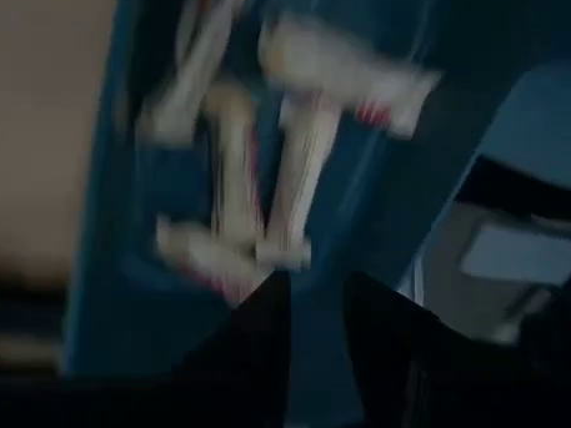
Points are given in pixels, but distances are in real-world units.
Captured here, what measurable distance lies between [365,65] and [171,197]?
10.2 centimetres

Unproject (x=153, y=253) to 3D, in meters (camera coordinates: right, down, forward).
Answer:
(-0.064, 0.019, 0.193)

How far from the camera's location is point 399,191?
19.6cm

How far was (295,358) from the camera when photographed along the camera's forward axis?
199 millimetres

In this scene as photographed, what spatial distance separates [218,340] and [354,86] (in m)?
0.134

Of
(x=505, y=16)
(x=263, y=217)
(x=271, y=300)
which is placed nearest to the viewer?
(x=271, y=300)

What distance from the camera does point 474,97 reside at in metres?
0.168

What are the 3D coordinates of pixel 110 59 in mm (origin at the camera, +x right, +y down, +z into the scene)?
(-35, -31, 80)

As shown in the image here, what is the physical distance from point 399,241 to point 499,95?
0.244 feet

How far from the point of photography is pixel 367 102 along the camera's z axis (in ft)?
0.575

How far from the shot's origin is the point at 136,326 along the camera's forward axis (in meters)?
0.175

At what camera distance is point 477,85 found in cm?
16.7

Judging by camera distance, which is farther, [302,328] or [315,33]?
[302,328]

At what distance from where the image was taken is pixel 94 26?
144mm

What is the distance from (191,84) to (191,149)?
0.114 feet

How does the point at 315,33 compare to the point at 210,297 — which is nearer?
the point at 315,33

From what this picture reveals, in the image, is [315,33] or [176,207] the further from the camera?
[176,207]

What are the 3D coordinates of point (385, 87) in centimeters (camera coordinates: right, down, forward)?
(4.2, -5.4, 17.4)

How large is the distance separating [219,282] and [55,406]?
0.168 meters

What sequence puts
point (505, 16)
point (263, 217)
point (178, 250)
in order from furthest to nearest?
point (263, 217) → point (178, 250) → point (505, 16)

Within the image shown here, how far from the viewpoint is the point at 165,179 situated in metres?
0.179

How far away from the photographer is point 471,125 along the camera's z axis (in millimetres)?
168
